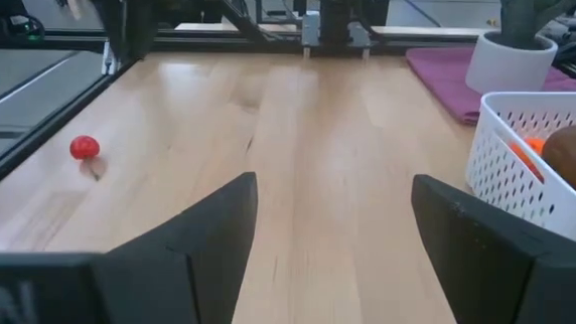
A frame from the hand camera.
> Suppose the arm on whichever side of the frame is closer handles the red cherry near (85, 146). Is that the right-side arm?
no
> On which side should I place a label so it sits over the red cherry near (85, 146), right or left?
left
